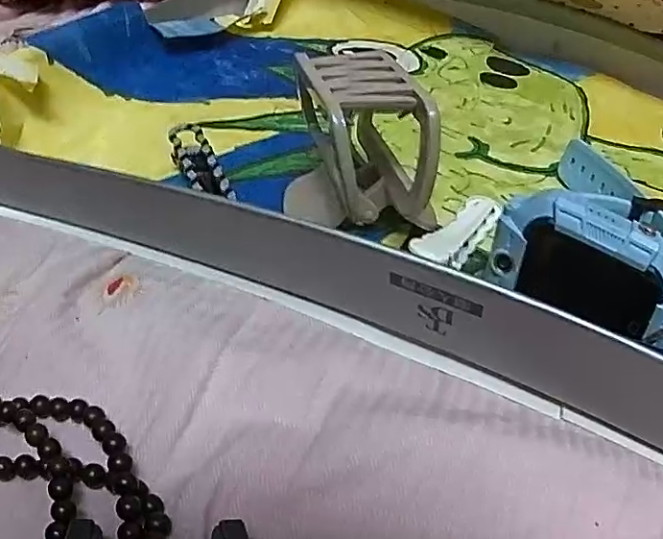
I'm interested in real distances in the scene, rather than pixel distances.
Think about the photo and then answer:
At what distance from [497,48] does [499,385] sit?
0.23 meters

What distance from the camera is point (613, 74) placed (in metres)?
0.29

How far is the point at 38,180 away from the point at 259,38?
179 millimetres

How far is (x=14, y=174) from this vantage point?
18.5 centimetres

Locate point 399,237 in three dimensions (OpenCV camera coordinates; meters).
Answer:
(0.021, -0.010, 0.177)

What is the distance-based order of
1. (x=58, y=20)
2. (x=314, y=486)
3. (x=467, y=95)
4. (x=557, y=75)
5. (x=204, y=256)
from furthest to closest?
(x=58, y=20)
(x=557, y=75)
(x=467, y=95)
(x=204, y=256)
(x=314, y=486)

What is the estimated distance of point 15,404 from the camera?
12.8 centimetres

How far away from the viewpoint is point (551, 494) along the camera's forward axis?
0.399 ft

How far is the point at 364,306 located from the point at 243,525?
2.61 inches

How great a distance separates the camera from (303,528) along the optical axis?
11.2 centimetres

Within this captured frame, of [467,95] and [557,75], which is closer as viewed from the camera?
[467,95]

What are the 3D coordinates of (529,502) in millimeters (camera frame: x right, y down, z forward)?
(47, 48, 120)

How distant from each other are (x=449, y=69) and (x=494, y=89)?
0.091ft

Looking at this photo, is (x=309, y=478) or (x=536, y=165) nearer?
(x=309, y=478)

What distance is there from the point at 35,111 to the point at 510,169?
0.19m

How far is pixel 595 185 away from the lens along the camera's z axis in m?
0.20

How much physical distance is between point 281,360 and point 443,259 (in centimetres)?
5.4

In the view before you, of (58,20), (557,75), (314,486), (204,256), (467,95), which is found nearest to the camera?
(314,486)

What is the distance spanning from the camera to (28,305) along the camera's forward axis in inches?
6.22

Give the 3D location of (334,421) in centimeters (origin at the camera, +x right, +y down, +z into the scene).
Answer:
(0.1, 3.4, 13.3)

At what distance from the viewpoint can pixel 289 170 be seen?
0.21 metres

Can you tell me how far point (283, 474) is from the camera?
0.12 metres

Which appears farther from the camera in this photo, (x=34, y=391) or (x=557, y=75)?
(x=557, y=75)
